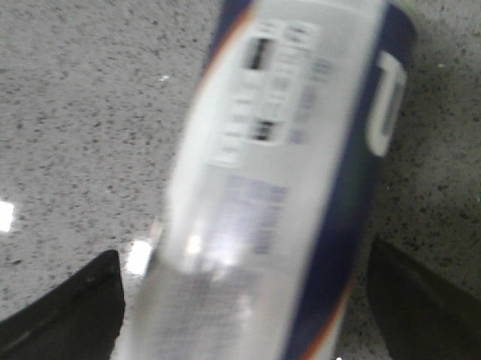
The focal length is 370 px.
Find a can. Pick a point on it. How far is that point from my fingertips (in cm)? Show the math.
Where the fingertips would meet: at (247, 272), depth ≈ 11.7 cm
Can: at (293, 114), depth ≈ 10.7 cm
Forward = object depth − fingertip depth = 10.7 − 11.7 = -1.0 cm
Right of the fingertips ≈ 1.3 cm
Down from the fingertips ≈ -4.8 cm
Total distance = √(forward² + right² + down²) = √((-1.0)² + 1.3² + (-4.8)²) = 5.1 cm
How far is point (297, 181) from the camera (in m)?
0.105
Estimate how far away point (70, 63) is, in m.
0.212
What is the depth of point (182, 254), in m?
0.111
